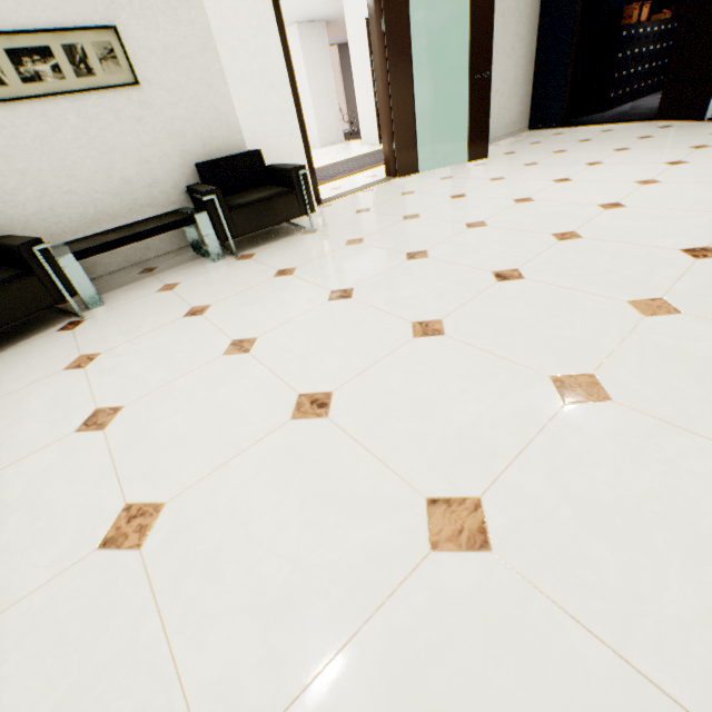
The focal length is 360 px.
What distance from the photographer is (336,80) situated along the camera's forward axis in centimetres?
1534

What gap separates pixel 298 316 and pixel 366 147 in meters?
8.97

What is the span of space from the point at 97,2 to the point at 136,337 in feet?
9.14

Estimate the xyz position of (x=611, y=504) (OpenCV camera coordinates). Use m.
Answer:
(0.72, 0.42, 1.00)

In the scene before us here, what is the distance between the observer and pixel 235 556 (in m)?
1.05

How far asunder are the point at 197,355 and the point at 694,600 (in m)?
2.16

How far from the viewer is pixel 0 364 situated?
2.39 m

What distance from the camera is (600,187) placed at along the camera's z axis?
3.34 metres

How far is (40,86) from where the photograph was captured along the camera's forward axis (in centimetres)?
279

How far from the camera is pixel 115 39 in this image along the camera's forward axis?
2.96m

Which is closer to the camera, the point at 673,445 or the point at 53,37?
the point at 673,445

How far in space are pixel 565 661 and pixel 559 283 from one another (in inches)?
71.3

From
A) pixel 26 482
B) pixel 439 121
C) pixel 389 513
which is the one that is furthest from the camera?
pixel 439 121

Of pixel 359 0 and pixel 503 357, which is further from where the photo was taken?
pixel 359 0

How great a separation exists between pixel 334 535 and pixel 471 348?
104 centimetres

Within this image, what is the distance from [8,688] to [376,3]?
6220 millimetres

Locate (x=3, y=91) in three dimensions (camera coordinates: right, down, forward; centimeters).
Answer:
(-266, -199, 269)

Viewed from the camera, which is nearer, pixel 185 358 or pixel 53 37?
pixel 185 358

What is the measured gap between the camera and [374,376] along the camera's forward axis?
1628 mm

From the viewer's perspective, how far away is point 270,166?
12.5 ft

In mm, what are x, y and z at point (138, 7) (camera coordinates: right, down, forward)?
(-1824, -2926, 2986)

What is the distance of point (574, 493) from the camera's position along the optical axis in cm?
104

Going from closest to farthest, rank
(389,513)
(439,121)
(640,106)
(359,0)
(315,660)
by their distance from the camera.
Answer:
1. (315,660)
2. (389,513)
3. (439,121)
4. (640,106)
5. (359,0)
